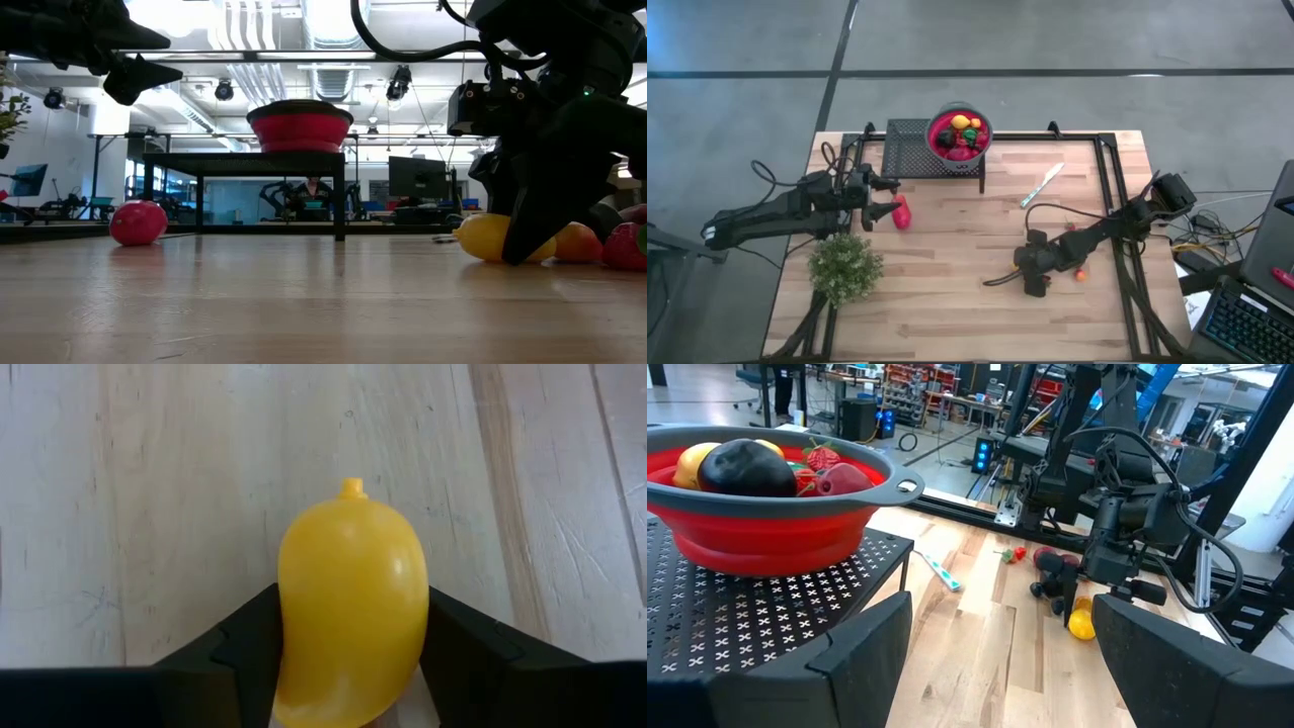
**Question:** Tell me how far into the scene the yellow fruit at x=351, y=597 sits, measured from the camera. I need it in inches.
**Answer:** ~3.2 inches

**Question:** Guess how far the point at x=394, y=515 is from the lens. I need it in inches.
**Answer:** ~3.6 inches

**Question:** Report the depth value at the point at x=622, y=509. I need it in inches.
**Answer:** ~4.4 inches

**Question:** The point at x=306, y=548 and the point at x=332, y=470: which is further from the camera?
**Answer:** The point at x=332, y=470

